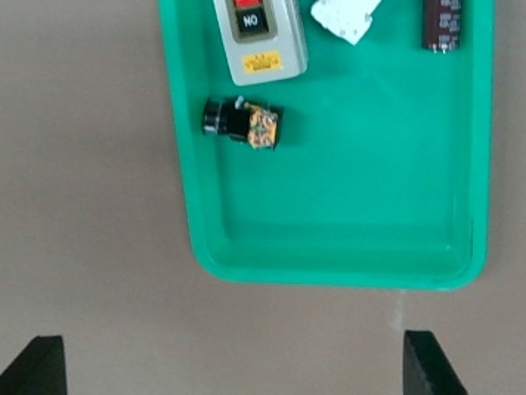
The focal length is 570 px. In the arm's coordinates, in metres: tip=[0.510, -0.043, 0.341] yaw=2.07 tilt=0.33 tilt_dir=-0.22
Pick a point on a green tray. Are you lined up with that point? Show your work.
Green tray: at (387, 210)
Where the gripper would land: (349, 68)
Error right in the picture ≈ 0.037 m
Error up in the picture ≈ -0.128 m
Picture right, in the arm's axes = (cos(yaw), sin(yaw)) = (cos(2.07), sin(2.07)) = (-0.479, 0.878)
Picture up, in the arm's axes = (-sin(yaw), cos(yaw)) = (-0.878, -0.479)
Move = error right * picture right + error up * picture up = 0.037 * (-0.479, 0.878) + (-0.128) * (-0.878, -0.479) = (0.095, 0.094) m
Target = tip + move = (0.510, -0.043) + (0.095, 0.094) = (0.605, 0.051) m
Distance to move = sqrt(0.095^2 + 0.094^2) = 0.134 m
Lined up (within 0.02 m)? 0.134 >= 0.02, so no
